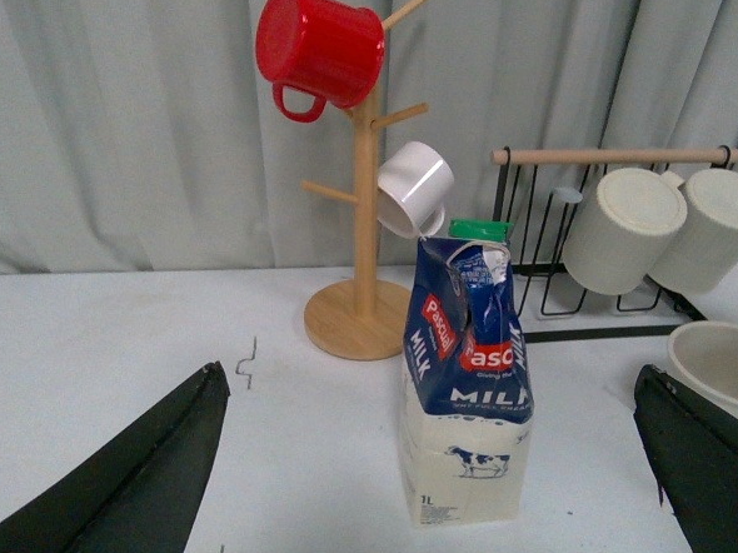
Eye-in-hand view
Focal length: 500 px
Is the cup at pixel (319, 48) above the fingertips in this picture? Yep
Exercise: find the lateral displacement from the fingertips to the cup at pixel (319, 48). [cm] left: 4.7
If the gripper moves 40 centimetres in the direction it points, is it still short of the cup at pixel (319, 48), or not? Nope
